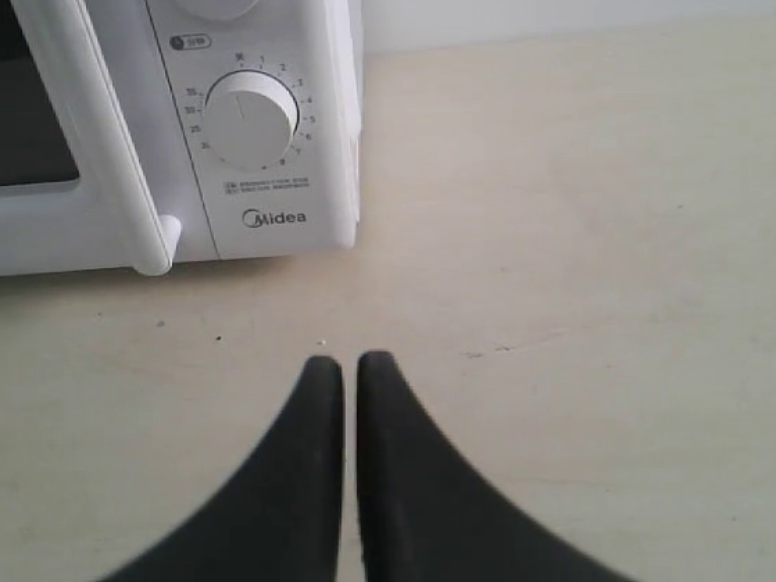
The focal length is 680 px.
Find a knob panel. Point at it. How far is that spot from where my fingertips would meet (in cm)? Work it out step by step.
Where the fingertips would meet: pixel (356, 412), depth ≈ 12.0 cm
Knob panel: pixel (247, 118), depth ≈ 32.8 cm
Forward = object depth − fingertip depth = 32.8 − 12.0 = 20.8 cm
Right of the fingertips ≈ -5.0 cm
Down from the fingertips ≈ -8.2 cm
Straight-line distance = √(forward² + right² + down²) = √(20.8² + (-5.0)² + (-8.2)²) = 22.9 cm
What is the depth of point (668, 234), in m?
0.407
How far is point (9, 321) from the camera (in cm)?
41.1
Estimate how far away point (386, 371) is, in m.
0.108
